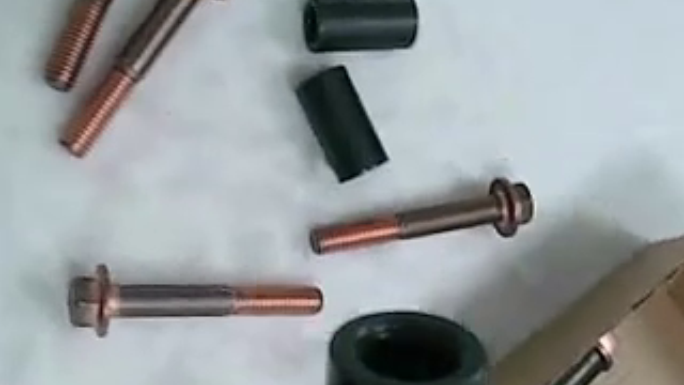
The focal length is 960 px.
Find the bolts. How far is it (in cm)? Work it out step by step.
Position in the image: (197, 300)
Opposite edges: (69, 300), (321, 300)
Apparent size = 321 - 69 = 252 px
Physical size ≈ 7.3 cm
Distance from the camera = focal length × physical size / apparent size = 960 × 7.3 / 252 = 27.8 cm
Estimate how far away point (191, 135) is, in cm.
29.4
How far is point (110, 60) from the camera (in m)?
0.29
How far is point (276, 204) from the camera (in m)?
0.30
